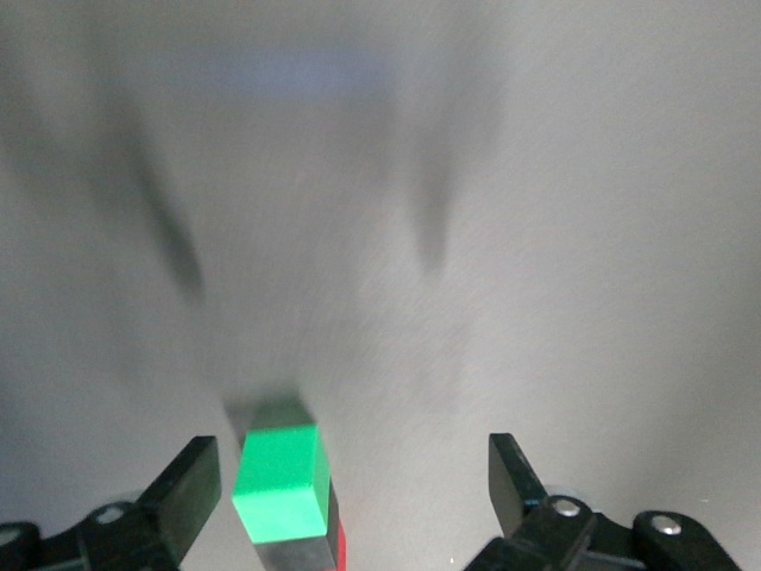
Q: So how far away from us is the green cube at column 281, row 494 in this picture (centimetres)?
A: approx. 18.7 centimetres
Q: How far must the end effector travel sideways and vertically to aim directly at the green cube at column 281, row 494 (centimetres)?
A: 3.2 centimetres to the left, then 2.2 centimetres down
